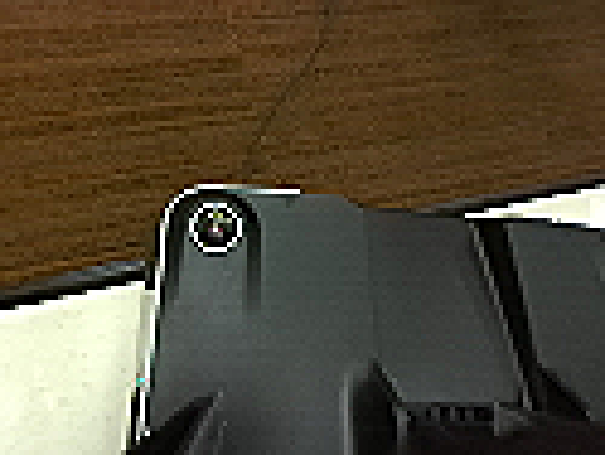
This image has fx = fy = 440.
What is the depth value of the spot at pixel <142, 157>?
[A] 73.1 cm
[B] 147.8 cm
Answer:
A
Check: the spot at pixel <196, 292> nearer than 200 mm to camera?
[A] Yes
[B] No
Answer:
B
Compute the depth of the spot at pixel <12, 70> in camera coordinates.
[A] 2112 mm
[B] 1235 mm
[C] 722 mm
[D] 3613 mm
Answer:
C
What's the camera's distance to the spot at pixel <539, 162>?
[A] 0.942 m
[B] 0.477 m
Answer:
A
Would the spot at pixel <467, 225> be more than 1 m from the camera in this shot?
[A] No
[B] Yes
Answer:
A
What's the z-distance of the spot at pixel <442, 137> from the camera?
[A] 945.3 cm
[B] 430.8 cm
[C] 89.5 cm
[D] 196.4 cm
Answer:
C
